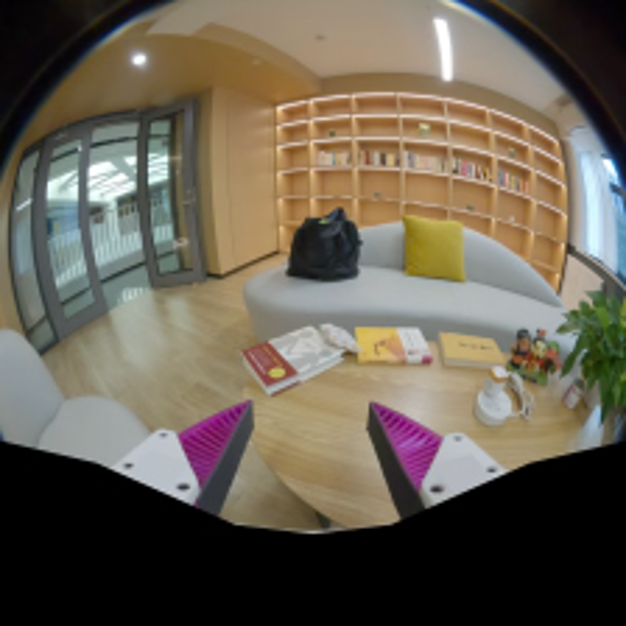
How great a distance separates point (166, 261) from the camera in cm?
227.1

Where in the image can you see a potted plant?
[599,350]

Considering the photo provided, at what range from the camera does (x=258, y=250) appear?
2.800m

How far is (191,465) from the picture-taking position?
74mm

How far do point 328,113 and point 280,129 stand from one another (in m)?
0.641

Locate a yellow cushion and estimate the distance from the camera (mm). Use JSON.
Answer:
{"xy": [434, 247], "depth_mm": 1256}

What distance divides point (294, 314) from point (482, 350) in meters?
0.737

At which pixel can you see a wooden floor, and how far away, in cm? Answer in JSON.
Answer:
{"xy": [155, 350], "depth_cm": 132.2}

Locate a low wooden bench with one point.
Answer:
(392, 406)

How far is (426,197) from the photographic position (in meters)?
2.349

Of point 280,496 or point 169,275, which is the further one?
point 169,275

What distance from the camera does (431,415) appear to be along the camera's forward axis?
1.411 feet

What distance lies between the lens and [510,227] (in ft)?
6.560

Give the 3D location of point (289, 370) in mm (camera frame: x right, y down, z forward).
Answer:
(-52, 126, 518)

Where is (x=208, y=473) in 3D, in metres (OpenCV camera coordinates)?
(-0.041, 0.063, 0.073)

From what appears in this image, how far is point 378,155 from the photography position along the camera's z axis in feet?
7.725

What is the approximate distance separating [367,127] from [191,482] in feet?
10.526

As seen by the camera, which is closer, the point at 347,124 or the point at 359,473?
the point at 359,473

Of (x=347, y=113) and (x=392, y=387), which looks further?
(x=347, y=113)

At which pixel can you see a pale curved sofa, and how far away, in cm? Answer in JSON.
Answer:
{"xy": [392, 286], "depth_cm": 117.4}

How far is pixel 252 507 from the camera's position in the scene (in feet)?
1.990

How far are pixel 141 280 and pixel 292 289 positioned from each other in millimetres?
2452

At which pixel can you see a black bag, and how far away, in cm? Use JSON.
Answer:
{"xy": [325, 247], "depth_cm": 112.9}
